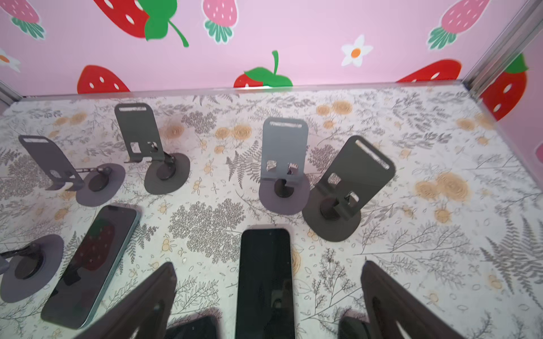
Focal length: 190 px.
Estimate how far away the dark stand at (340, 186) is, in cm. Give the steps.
Physical size ≈ 5.9 cm
Edge pixels: (323, 174), (365, 204)
Size in pixels = √((365 − 323)² + (204 − 174)²) = 52 px
Depth = focal length × physical size ÷ size in pixels = 190 × 5.9 ÷ 52 = 21.6 cm
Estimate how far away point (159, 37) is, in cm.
40.7
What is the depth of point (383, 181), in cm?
19.2
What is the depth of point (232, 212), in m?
0.305
